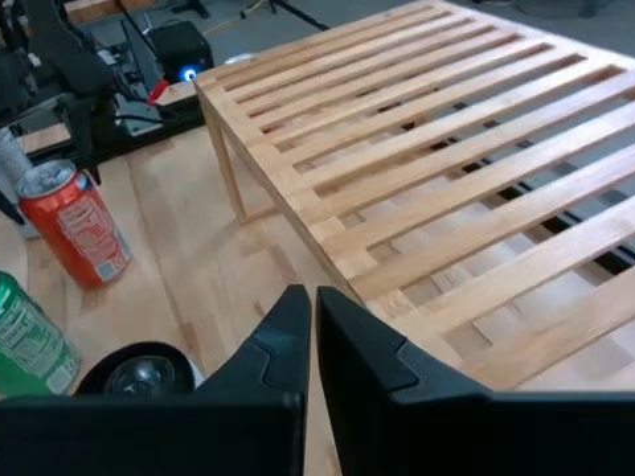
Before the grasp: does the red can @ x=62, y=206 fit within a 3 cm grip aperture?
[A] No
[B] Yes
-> A
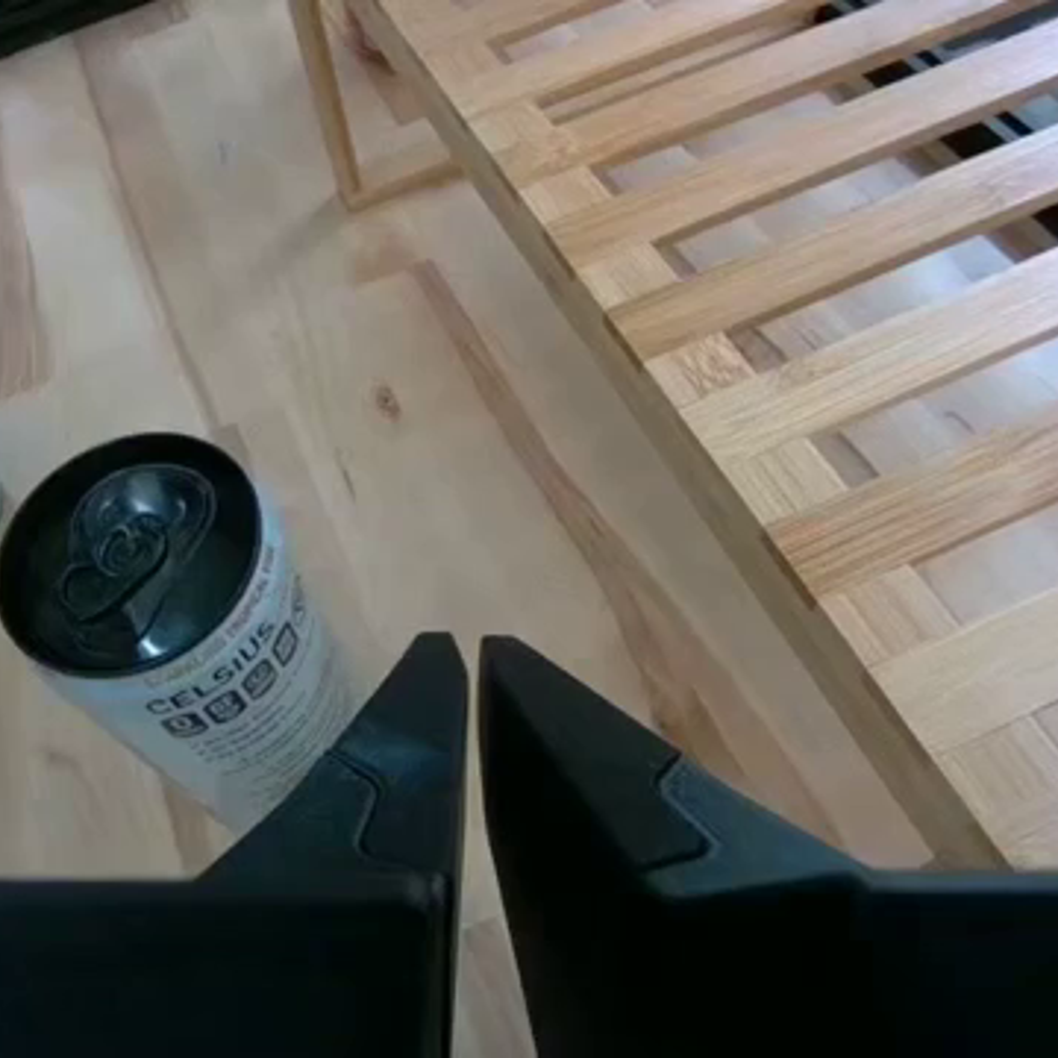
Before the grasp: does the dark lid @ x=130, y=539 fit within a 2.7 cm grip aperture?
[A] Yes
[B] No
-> B
